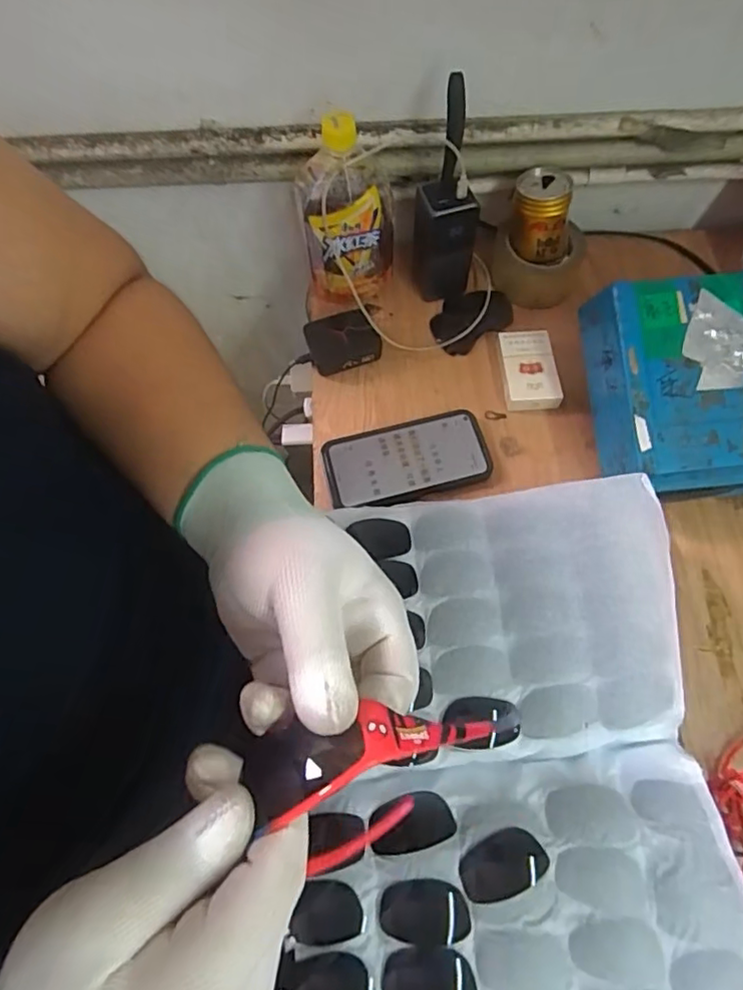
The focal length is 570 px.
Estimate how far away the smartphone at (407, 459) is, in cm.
57.5
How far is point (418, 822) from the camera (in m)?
0.368
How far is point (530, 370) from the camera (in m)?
0.606
